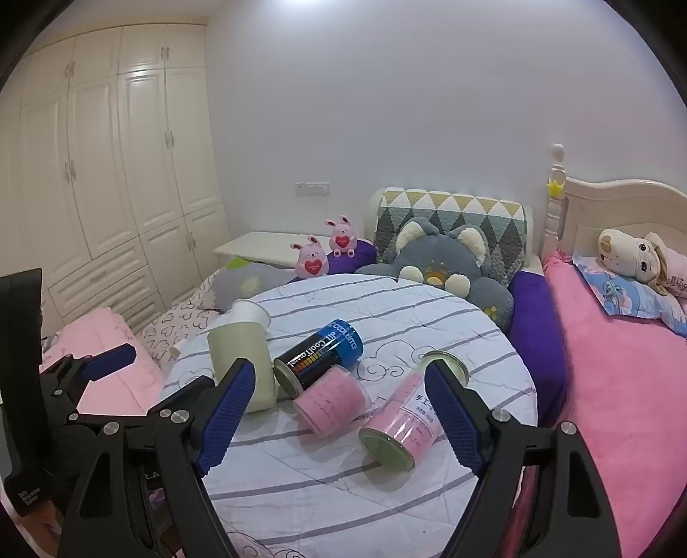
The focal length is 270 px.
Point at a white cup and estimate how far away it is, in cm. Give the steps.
Pixel: (244, 310)
Endpoints: (230, 309), (270, 317)
Span in the image = √((270 - 230)² + (317 - 309)²) = 41 px
Actual span ≈ 6.7 cm
Depth = focal length · actual span / span in the image = 270 · 6.7 / 41 = 44.1 cm
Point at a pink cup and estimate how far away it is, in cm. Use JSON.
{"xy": [337, 398], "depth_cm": 26.3}
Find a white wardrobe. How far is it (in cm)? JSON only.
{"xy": [158, 219], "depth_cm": 153.0}
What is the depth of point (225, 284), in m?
1.325
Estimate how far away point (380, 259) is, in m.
1.178
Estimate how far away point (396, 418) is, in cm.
21.8
